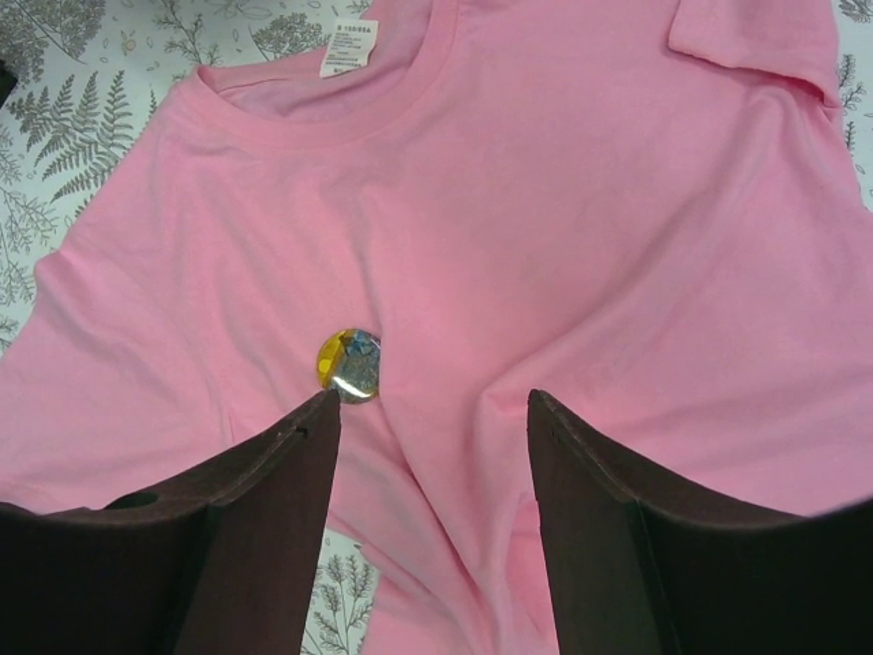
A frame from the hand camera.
**Question:** how much do we shift the wrist sideways to center the fingers on the white label
**Answer:** 54 millimetres to the left

**Question:** Find: distance between gripper tips and the pink fabric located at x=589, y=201.
**Answer:** about 209 millimetres

